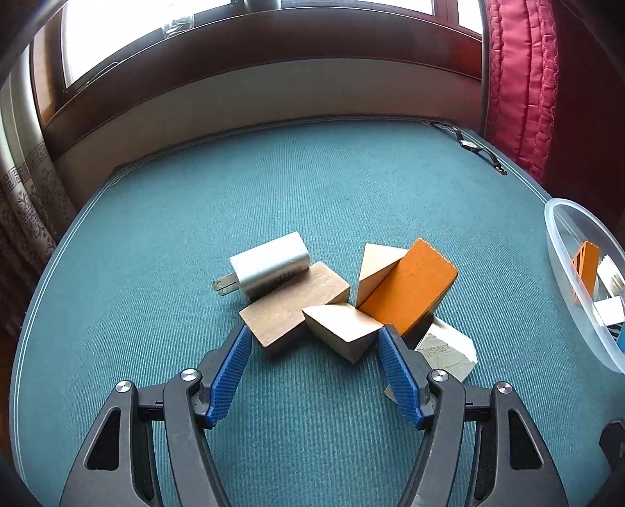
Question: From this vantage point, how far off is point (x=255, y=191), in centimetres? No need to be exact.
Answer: 23

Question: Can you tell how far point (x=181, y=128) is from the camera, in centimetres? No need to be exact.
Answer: 36

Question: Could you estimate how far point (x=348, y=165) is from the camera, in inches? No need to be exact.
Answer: 10

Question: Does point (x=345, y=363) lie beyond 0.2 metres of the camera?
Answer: No.

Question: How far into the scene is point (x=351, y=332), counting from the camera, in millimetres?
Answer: 107

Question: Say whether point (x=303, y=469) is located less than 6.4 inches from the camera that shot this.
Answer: Yes.

